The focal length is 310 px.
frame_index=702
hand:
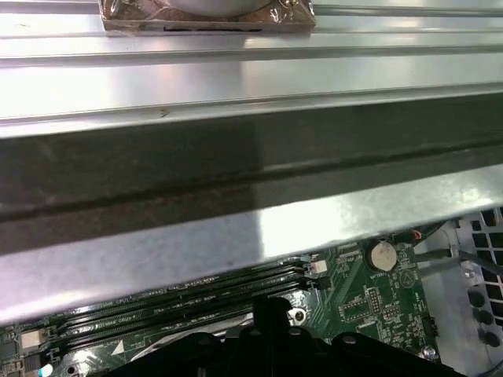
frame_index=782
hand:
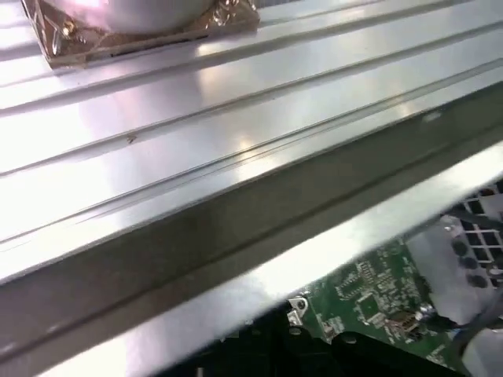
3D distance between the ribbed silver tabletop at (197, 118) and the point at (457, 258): 24.1 centimeters
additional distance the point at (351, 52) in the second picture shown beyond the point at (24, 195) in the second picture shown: 9.1 centimeters
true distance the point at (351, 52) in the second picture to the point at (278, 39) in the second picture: 7.1 centimeters
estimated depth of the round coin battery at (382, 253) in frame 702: 20.6 centimeters
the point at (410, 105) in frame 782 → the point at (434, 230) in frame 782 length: 11.6 centimeters
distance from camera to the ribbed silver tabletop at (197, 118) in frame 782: 23.1 centimeters
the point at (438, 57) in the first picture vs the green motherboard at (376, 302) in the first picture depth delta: 8.2 centimeters
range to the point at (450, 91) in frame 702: 28.8 centimeters
